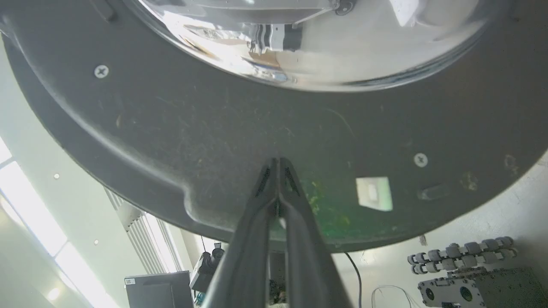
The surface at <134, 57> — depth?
About 5.4 in
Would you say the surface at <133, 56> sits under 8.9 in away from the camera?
Yep
